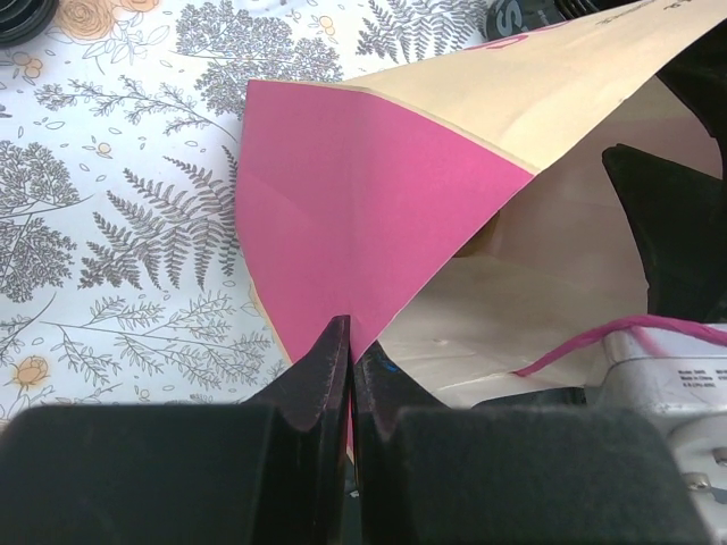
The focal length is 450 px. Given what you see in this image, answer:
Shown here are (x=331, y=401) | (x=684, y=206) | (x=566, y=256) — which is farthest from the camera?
(x=566, y=256)

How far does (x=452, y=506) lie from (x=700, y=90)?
0.591 feet

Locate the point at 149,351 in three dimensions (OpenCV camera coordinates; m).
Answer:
(-0.151, 0.055, 0.327)

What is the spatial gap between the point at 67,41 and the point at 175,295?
0.188 m

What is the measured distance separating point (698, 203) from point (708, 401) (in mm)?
140

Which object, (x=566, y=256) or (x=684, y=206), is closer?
(x=684, y=206)

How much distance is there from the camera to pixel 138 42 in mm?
316

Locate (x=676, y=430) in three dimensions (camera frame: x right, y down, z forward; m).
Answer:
(0.074, 0.036, 0.101)

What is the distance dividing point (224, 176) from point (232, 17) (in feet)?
0.403

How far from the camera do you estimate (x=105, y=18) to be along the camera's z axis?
308mm

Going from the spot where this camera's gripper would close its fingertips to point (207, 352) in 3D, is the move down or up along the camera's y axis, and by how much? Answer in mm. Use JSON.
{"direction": "down", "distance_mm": 40}

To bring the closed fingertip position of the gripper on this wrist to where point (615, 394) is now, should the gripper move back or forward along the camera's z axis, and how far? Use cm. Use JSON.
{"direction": "back", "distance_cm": 3.7}

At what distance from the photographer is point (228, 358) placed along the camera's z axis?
0.349 m

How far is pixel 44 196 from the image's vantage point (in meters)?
0.299

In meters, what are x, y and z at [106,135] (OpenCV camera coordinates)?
(-0.175, -0.099, 0.311)

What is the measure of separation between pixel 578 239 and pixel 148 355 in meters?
0.309

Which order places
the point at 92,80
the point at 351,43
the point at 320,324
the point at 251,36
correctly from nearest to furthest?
the point at 320,324 → the point at 92,80 → the point at 251,36 → the point at 351,43

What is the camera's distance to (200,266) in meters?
0.338

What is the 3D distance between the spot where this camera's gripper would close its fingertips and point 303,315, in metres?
0.021

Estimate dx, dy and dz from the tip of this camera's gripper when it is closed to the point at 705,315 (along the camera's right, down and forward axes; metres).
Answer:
(0.139, -0.003, 0.023)

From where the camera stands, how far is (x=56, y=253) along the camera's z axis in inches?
11.90

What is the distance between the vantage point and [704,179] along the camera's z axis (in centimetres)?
20.7

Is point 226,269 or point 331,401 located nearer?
point 331,401

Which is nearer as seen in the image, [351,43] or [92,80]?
[92,80]

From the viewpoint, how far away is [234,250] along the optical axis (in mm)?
347

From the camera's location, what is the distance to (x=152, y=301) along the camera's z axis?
1.071ft

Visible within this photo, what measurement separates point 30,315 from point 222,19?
25.5cm
